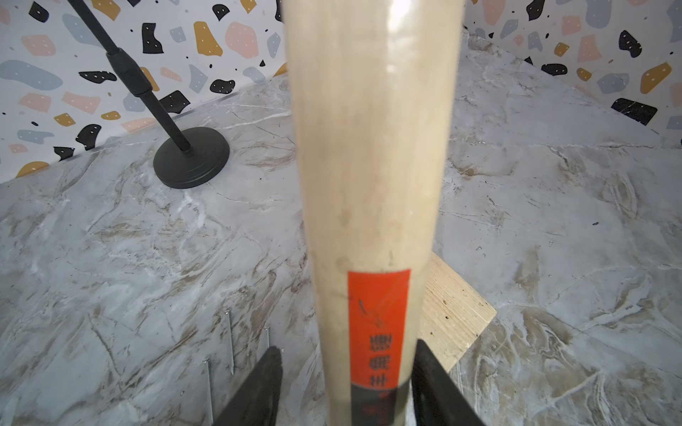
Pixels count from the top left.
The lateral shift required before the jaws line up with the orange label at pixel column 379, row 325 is 11 mm right.
